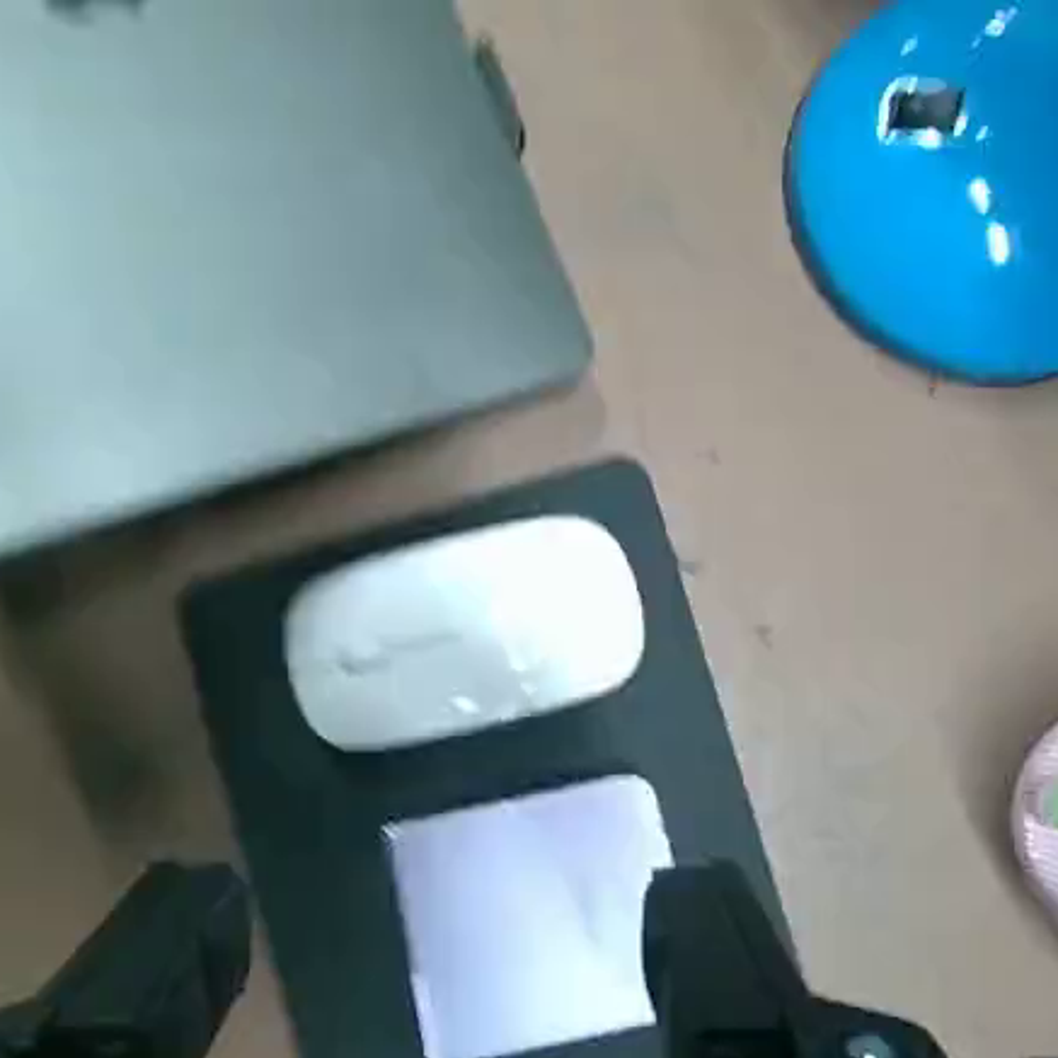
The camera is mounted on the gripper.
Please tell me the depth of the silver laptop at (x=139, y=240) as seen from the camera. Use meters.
Roughly 0.255 m.
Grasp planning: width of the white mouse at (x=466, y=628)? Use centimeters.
Roughly 5.9 cm.
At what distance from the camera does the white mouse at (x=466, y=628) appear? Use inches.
Roughly 11.2 in.
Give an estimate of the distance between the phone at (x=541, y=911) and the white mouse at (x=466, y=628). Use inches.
Roughly 3.5 in.
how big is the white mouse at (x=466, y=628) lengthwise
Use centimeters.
Roughly 11.2 cm.
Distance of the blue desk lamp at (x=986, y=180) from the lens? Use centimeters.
Roughly 31.3 cm.
